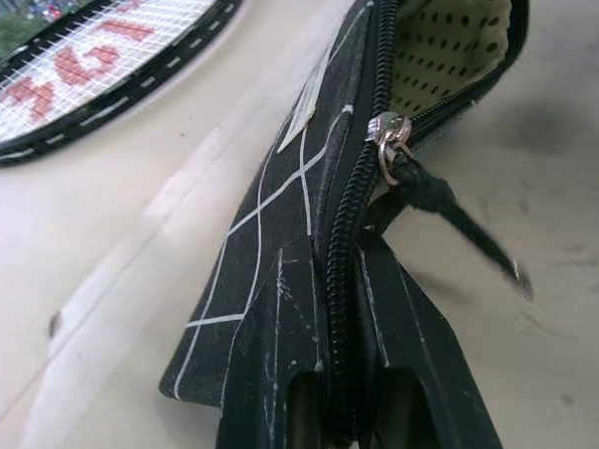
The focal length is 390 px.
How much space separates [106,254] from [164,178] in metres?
0.057

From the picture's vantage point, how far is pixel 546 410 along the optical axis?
10.6cm

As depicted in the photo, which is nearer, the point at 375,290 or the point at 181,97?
the point at 375,290

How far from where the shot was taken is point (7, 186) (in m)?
0.289

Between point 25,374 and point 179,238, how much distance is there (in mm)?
91

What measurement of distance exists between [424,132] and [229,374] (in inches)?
3.07

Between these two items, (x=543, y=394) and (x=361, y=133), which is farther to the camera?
(x=543, y=394)

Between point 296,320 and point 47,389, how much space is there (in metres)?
0.160

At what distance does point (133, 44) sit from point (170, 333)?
0.291 metres

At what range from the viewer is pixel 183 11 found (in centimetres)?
36.4

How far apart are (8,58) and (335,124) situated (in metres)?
0.493

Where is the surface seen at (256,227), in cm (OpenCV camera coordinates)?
(-1.6, 0.1, 14.3)

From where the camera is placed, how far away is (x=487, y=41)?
0.130 meters

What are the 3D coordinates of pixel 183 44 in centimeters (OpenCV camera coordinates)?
(-9.3, -14.5, 31.1)

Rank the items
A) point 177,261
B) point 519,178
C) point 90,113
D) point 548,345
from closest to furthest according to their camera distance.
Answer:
point 548,345 < point 519,178 < point 177,261 < point 90,113

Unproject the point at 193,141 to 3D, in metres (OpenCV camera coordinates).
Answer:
(-0.069, -0.054, 0.252)

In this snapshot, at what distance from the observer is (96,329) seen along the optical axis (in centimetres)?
17.8

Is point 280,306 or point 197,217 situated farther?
point 197,217

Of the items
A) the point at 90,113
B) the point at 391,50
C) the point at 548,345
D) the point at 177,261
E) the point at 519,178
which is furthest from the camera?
the point at 90,113

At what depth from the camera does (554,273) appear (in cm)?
12.8

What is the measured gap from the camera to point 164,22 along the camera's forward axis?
359mm

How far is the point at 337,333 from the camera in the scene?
0.221ft

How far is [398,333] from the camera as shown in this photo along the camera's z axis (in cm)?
6.1
